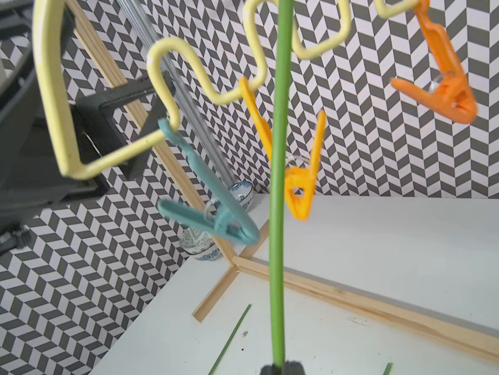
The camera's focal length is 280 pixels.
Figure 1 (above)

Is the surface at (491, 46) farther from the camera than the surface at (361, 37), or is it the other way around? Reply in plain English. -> The surface at (361, 37) is the farther one.
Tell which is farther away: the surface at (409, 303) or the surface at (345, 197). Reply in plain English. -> The surface at (345, 197), I'd say.
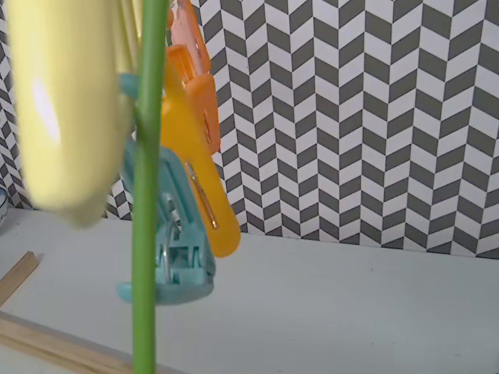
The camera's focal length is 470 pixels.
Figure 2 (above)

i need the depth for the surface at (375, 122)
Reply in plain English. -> It's 562 millimetres away.
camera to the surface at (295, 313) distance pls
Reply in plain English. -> The depth is 552 millimetres.
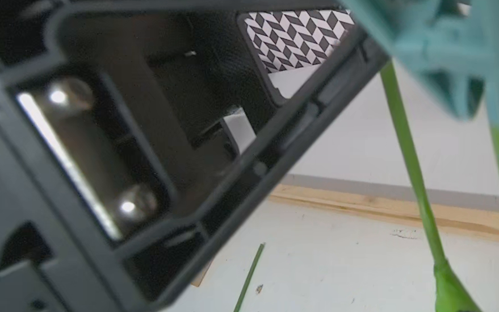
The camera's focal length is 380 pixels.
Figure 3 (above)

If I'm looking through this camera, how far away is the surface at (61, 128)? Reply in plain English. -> 85 millimetres from the camera.
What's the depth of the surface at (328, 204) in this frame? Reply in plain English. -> Roughly 444 millimetres.
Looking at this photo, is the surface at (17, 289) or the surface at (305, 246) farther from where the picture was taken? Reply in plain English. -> The surface at (305, 246) sits farther back.
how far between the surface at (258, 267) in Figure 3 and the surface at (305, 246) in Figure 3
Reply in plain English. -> ~71 millimetres
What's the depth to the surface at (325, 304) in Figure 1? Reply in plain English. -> Close to 448 millimetres.
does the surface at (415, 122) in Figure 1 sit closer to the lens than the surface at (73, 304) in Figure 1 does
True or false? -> True.
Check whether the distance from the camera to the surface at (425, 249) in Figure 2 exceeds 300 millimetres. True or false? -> True.
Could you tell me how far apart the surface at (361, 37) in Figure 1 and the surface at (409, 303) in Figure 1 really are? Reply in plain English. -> Approximately 392 millimetres.
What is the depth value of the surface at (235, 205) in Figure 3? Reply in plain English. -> Looks like 88 millimetres.
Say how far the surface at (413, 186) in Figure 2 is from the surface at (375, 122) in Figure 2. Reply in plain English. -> About 82 millimetres.
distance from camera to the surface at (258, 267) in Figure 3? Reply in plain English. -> Roughly 503 millimetres.
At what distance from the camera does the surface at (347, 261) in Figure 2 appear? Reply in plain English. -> 615 millimetres from the camera.
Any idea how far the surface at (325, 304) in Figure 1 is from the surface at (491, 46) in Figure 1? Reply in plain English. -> Approximately 411 millimetres.
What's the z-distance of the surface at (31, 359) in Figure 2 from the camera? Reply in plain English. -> 498 millimetres, roughly.
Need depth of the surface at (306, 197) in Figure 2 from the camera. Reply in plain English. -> I'd say 629 millimetres.
